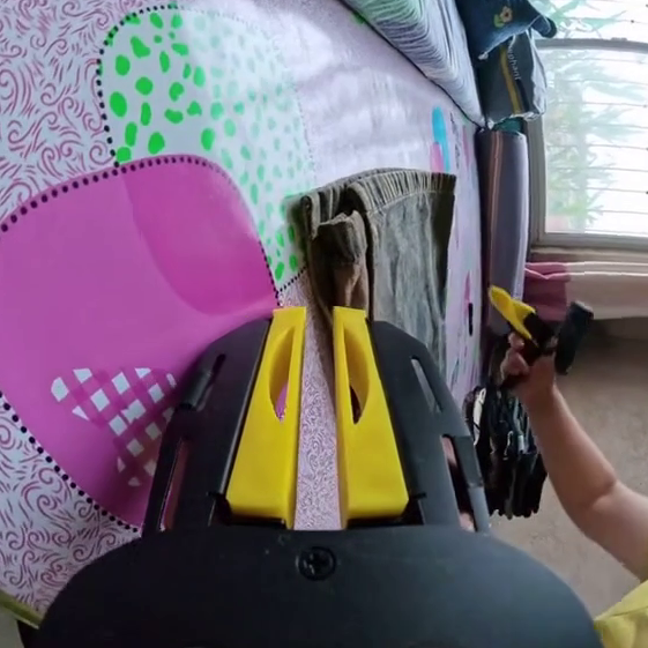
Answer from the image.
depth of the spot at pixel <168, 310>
I'd estimate 4.9in.
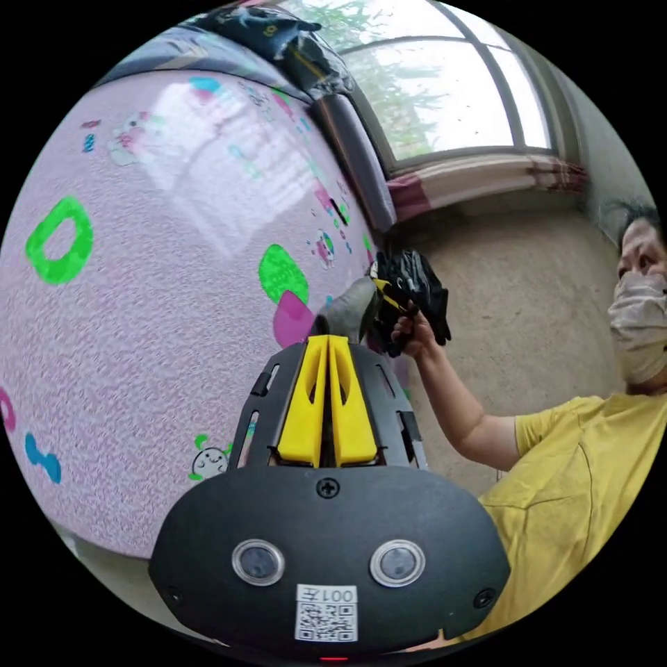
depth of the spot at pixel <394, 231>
I'd estimate 71.6in.
